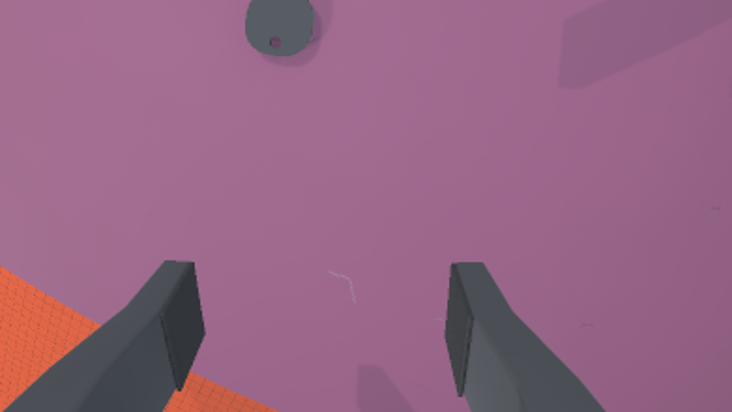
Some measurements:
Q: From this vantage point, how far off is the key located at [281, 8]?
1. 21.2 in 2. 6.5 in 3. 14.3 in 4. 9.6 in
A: 2
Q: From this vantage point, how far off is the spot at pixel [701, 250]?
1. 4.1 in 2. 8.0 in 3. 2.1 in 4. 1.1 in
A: 2
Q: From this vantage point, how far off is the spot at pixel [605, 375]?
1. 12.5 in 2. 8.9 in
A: 2
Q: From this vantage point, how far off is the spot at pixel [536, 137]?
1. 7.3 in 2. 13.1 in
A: 1
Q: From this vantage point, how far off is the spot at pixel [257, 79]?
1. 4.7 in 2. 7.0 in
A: 2
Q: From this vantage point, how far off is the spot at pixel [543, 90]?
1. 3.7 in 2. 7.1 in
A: 2
